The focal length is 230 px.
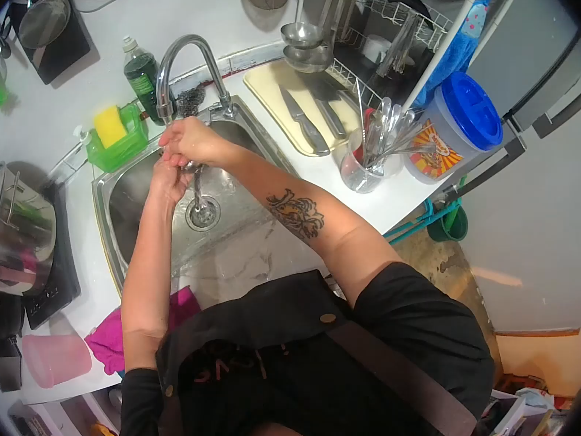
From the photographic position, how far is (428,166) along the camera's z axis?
0.433 meters

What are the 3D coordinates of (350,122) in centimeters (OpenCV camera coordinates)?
(14.7, -23.3, 50.9)

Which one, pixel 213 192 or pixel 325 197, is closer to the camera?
pixel 325 197

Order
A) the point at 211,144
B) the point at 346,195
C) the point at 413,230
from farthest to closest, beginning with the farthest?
the point at 413,230 → the point at 346,195 → the point at 211,144

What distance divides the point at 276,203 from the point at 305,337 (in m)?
0.168

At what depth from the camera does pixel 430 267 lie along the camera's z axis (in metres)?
1.356

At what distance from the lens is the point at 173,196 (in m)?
0.330

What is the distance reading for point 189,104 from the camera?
0.472m

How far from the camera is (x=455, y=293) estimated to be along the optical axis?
1.247m

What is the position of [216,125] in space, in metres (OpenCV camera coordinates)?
(-0.178, -0.222, 0.494)

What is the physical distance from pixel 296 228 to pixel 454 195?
28.12 inches

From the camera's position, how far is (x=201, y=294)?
1.269 ft

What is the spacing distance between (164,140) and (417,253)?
1.579 metres

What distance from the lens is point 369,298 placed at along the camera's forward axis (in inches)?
7.63

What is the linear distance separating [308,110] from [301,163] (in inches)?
5.89

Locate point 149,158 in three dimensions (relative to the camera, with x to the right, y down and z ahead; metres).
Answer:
(-0.369, -0.156, 0.502)

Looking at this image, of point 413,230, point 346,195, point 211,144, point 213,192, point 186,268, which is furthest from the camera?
point 413,230

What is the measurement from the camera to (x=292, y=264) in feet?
1.354

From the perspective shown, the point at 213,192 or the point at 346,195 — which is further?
the point at 213,192

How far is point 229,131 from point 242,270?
32.3 centimetres

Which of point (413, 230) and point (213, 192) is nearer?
point (213, 192)

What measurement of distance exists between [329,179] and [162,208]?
0.324 meters

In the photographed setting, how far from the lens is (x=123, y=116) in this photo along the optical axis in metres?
0.437
